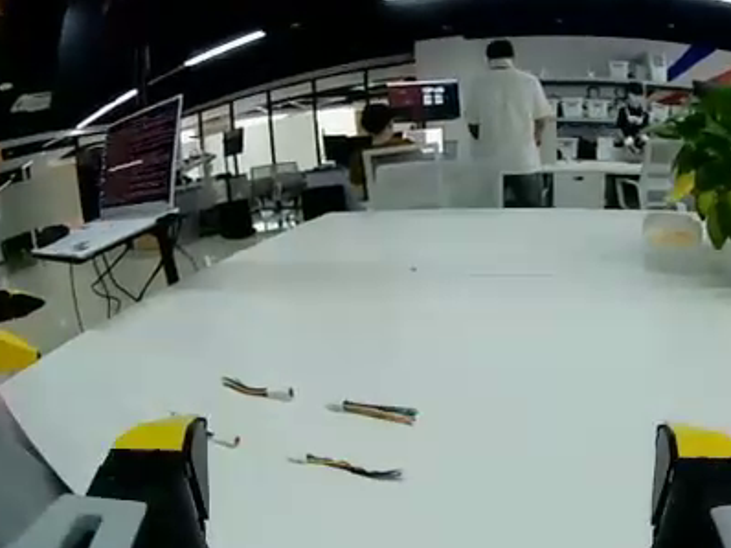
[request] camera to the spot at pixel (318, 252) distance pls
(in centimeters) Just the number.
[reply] 87.9
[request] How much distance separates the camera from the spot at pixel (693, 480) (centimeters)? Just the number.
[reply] 5.6
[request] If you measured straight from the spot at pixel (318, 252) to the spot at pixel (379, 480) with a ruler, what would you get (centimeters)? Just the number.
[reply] 66.6
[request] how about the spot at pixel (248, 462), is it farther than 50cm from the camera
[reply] nope
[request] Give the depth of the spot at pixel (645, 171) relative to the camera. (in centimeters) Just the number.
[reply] 214.3
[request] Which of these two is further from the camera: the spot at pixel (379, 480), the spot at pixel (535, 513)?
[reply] spot at pixel (379, 480)
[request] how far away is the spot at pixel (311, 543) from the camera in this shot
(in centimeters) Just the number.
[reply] 20.4
